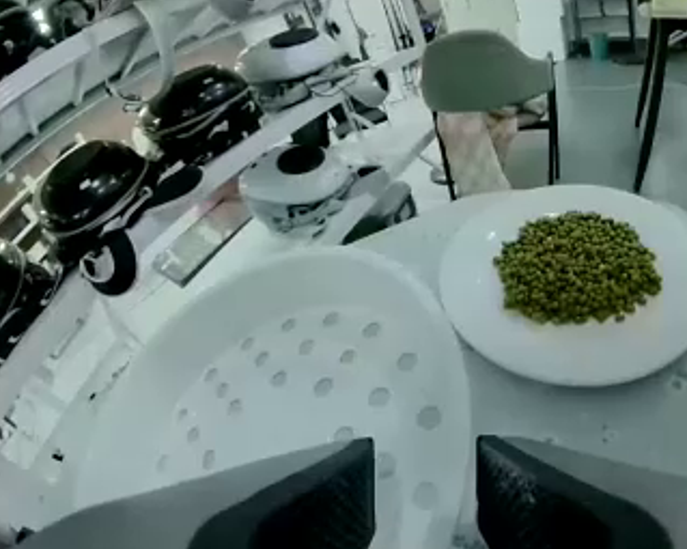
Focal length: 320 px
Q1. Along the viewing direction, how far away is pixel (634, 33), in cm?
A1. 202.5 centimetres.

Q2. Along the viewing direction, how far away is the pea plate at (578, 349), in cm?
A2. 12.3 centimetres.

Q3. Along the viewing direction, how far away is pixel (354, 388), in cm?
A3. 17.2 centimetres.

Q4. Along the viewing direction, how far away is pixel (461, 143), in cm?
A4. 117.4 centimetres.

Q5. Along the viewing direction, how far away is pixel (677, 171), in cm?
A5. 103.0 centimetres.

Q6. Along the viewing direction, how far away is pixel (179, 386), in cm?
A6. 21.9 centimetres.

